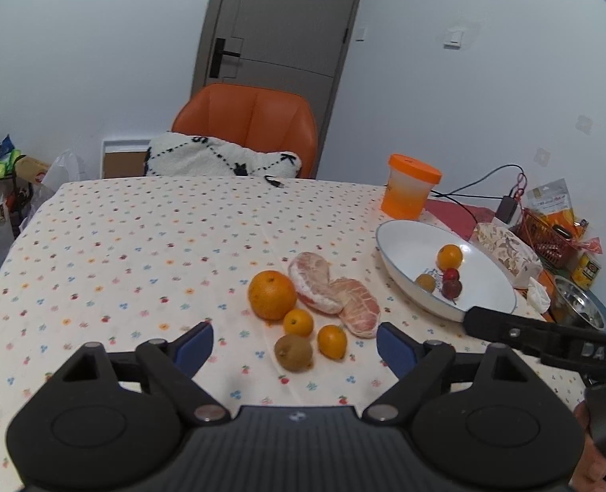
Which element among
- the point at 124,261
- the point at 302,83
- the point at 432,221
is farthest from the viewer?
the point at 302,83

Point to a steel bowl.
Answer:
(578,309)

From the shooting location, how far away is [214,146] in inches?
32.42

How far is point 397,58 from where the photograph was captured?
1237mm

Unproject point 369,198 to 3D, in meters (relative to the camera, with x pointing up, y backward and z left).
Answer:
(0.097, -0.585, -0.135)

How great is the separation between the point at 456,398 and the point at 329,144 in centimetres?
194.7

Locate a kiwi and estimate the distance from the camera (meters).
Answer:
(294, 352), 0.203 meters

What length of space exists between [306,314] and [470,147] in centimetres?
107.1

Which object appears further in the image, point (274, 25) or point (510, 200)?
point (274, 25)

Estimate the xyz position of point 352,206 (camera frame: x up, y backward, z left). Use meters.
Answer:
(0.071, -0.527, -0.090)

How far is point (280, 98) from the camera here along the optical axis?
928mm

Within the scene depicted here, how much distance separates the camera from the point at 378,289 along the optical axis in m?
0.33

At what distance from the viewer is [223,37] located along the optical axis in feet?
4.23

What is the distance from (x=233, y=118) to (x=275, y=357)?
0.90 metres

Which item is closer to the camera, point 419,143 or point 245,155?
point 245,155

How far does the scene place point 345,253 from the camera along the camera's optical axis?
376 mm

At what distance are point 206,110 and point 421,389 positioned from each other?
1.01m

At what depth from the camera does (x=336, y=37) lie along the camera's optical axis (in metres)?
1.53

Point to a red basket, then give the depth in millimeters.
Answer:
[546, 237], 619 millimeters

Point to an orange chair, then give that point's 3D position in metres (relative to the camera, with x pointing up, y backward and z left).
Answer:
[252, 130], at (0.395, -0.945, 0.170)

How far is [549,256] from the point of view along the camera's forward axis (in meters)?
0.61
